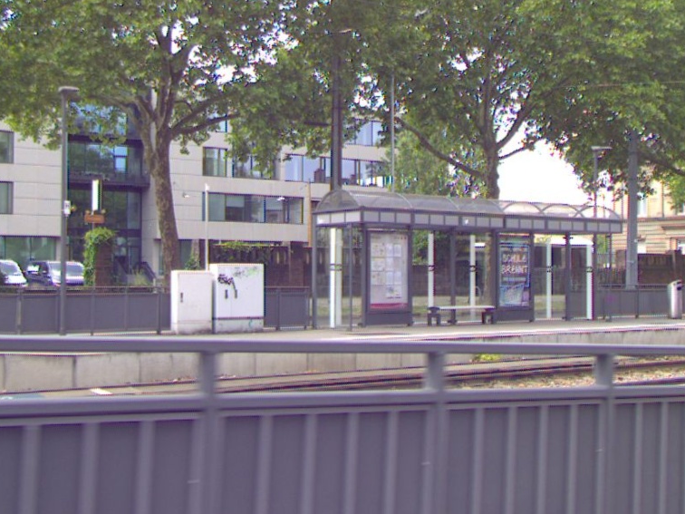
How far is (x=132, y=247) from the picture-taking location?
7718cm

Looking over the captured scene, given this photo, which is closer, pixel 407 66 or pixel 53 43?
pixel 53 43

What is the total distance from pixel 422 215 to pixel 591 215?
216 inches

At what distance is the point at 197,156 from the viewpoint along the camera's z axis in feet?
249

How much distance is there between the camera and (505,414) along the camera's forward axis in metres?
7.65

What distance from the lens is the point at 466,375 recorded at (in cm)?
1397

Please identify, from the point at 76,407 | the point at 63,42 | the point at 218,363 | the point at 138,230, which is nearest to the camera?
the point at 76,407

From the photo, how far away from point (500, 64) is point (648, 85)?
33.4 feet

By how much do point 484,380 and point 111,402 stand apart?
591cm

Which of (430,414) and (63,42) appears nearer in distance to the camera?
(430,414)

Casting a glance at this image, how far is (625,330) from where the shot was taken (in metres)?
19.8

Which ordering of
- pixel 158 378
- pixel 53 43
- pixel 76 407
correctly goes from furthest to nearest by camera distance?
pixel 53 43 → pixel 158 378 → pixel 76 407

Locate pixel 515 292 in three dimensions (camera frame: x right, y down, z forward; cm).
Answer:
(447, 88, 2385)

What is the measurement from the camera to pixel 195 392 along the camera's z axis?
11.2 m

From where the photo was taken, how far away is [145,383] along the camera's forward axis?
11.8m

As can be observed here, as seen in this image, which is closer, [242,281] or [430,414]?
[430,414]

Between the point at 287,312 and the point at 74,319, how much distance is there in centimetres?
489

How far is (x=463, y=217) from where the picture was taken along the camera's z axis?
67.3ft

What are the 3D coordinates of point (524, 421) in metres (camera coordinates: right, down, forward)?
(1.43, 1.26, 7.29)

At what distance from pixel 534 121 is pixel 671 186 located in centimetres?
1678

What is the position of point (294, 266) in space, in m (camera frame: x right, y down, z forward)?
(-2.29, 0.40, 41.53)

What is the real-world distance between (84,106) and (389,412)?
3036 centimetres

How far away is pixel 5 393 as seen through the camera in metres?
10.7
